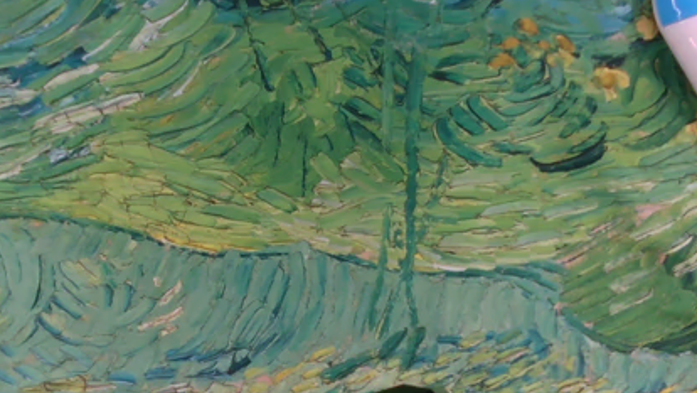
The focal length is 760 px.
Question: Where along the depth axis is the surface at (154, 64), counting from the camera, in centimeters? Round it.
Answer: Roughly 44 centimeters

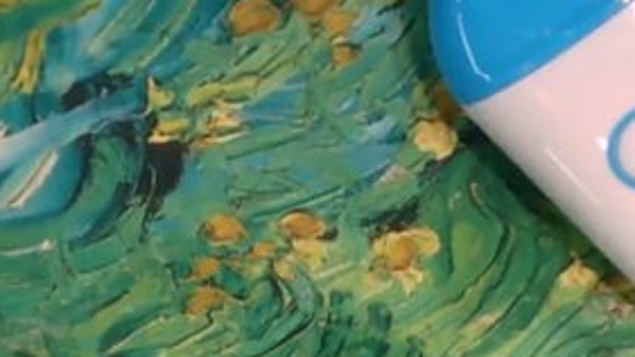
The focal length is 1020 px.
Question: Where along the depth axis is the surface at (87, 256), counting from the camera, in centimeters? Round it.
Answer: Roughly 32 centimeters

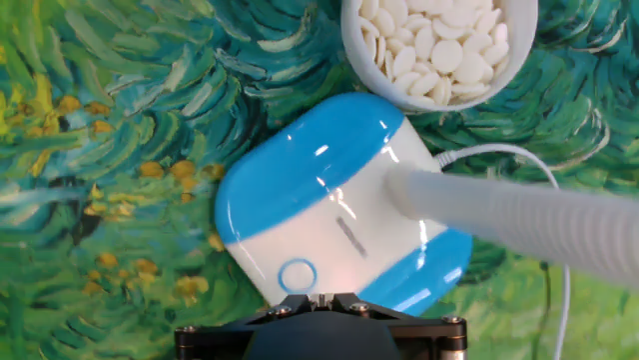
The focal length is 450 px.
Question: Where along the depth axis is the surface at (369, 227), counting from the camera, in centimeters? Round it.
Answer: Roughly 32 centimeters

